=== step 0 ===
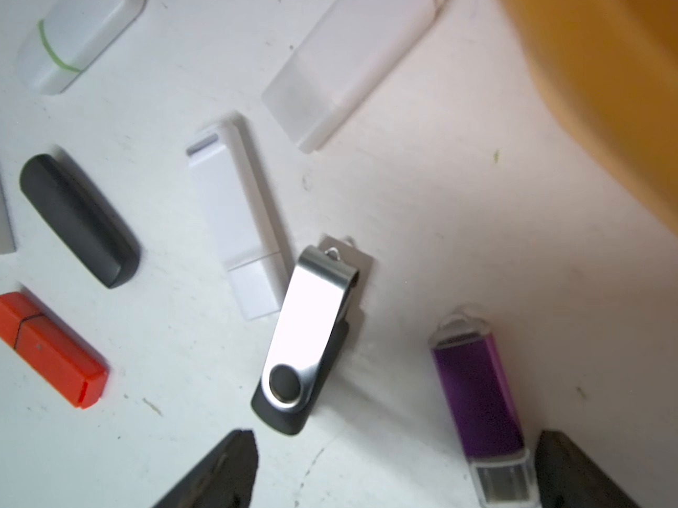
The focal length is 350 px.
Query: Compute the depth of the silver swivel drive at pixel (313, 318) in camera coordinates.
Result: About 10.3 centimetres
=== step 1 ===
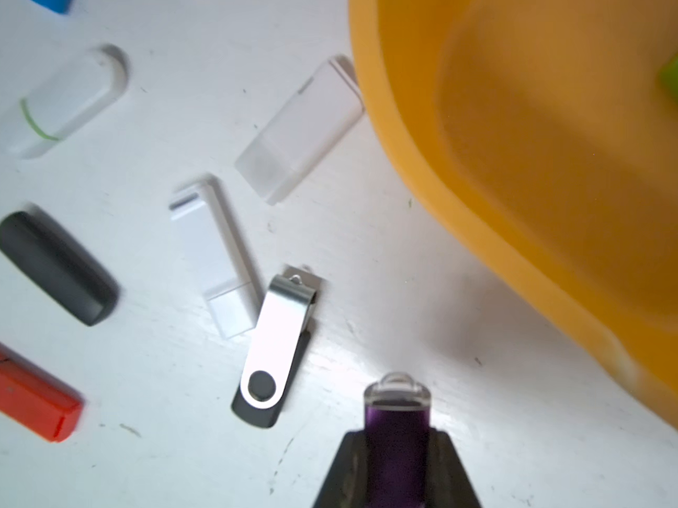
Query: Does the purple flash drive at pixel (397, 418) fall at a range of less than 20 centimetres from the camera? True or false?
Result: True
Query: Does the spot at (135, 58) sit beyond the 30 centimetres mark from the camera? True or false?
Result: False
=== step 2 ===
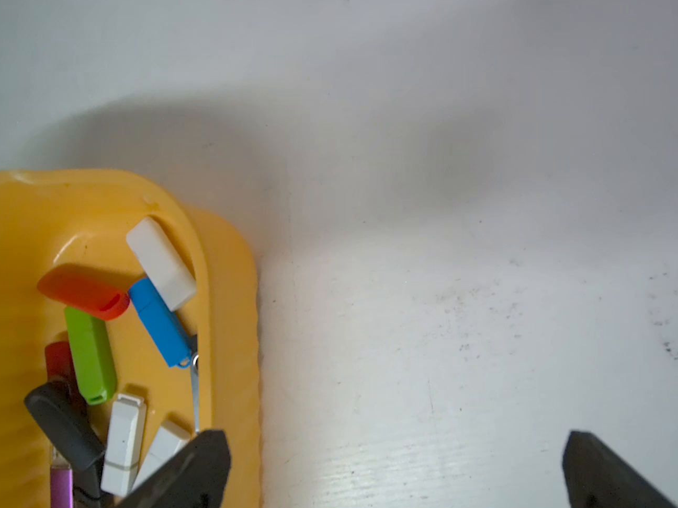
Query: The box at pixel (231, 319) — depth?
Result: About 17.3 centimetres
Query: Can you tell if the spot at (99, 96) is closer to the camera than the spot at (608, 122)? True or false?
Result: False
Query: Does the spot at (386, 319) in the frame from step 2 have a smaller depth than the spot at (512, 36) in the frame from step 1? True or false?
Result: False
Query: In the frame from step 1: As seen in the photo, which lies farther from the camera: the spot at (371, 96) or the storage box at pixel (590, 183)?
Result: The storage box at pixel (590, 183)
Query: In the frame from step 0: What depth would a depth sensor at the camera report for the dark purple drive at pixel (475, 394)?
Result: About 8.9 centimetres
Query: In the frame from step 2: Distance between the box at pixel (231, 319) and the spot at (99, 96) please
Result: About 16.6 centimetres
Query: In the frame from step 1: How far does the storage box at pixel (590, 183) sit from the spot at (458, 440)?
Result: About 10.3 centimetres
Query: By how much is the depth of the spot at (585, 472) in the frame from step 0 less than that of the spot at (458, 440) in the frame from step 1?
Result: 6.5 centimetres
